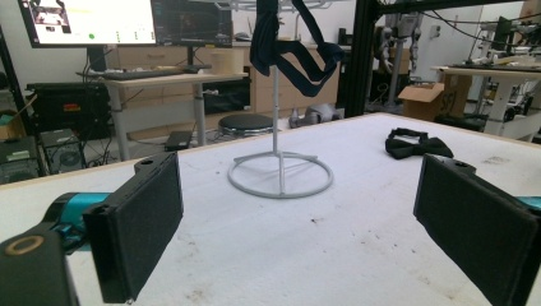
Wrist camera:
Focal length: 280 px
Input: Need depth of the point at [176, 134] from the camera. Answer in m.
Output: 2.58 m
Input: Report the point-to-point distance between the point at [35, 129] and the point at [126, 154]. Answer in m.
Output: 1.18 m
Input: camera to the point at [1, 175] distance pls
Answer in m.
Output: 1.11 m
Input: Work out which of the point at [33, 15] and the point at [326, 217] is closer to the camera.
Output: the point at [326, 217]
